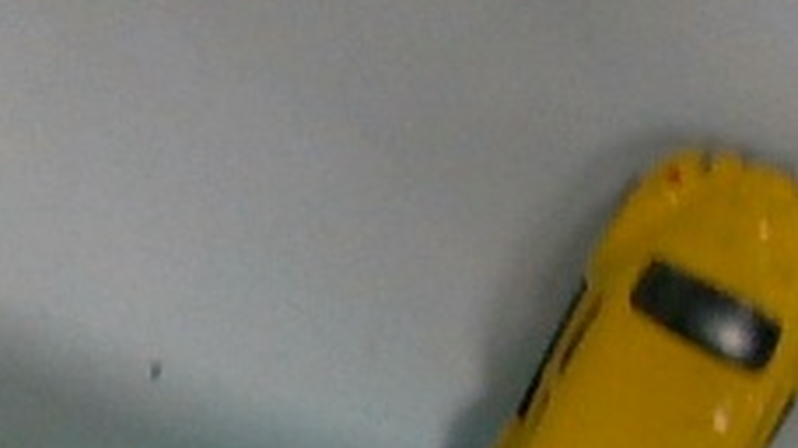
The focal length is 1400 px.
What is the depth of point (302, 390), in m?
0.33
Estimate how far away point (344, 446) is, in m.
0.33
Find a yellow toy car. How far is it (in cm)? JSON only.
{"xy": [712, 313], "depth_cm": 24.6}
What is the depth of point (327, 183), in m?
0.32
